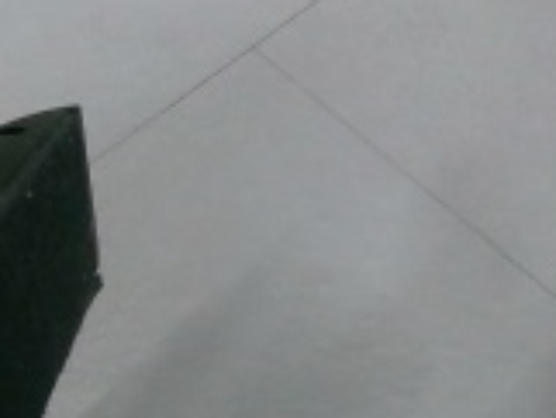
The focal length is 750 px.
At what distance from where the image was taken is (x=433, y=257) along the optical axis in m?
0.134

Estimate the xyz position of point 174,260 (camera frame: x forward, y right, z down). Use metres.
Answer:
(0.136, -0.019, 0.009)

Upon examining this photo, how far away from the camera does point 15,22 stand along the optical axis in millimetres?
168

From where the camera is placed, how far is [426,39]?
0.160 m

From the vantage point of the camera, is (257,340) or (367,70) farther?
(367,70)

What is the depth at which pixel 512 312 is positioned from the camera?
0.128 m

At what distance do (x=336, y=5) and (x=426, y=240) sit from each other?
6.0cm

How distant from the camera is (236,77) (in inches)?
6.18

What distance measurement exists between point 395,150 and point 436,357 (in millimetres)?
42

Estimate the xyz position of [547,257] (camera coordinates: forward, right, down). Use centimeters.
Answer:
(13.3, 4.8, 0.9)

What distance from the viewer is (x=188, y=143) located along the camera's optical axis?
0.149m

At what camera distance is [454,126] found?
14.8 centimetres

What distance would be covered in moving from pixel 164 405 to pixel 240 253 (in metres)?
0.030

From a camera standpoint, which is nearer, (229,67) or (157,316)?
(157,316)

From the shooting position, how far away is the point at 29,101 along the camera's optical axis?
156 mm

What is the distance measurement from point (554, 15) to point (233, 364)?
102 mm

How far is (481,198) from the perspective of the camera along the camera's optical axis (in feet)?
0.458

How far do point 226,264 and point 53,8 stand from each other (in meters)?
0.076

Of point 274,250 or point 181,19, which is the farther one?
point 181,19

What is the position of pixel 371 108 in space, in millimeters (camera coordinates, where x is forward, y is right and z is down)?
(151, 19, -20)

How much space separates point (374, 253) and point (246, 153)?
0.107 ft
